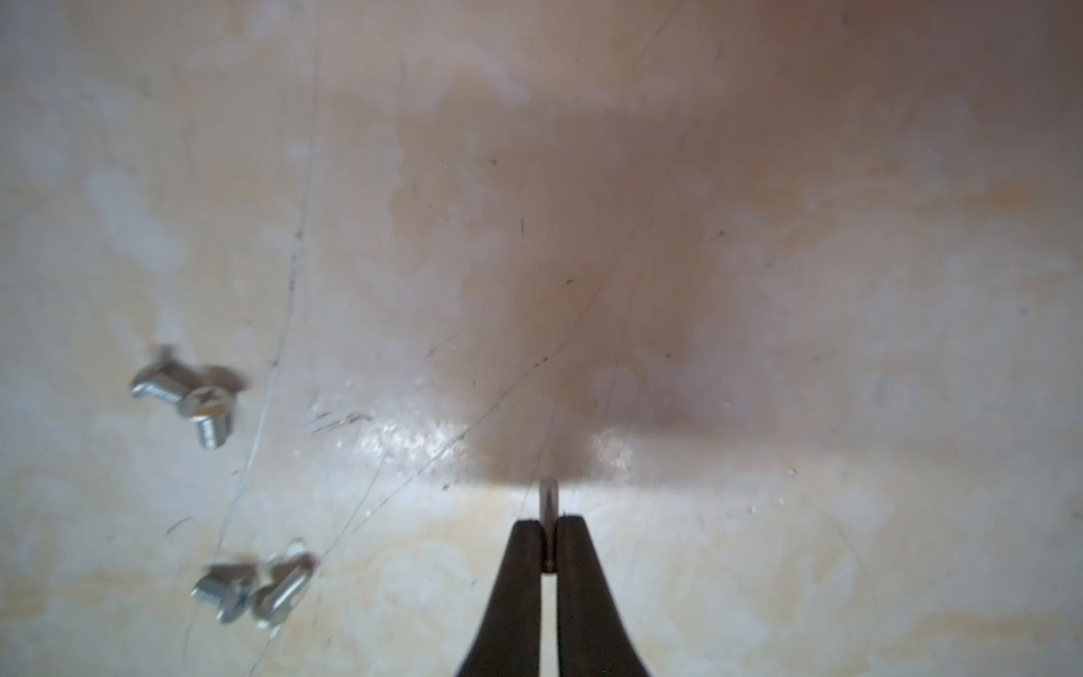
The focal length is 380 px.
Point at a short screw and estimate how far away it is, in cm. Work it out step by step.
Location: (155, 384)
Edge pixels: (140, 370), (175, 403)
Size in pixels = √((175 - 140)² + (403 - 370)²) = 48 px
Physical size ≈ 1.3 cm
Depth = focal length × physical size / size in pixels = 380 × 1.3 / 48 = 10.3 cm
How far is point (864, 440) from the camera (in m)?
0.109
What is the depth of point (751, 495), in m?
0.113
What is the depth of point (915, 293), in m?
0.098
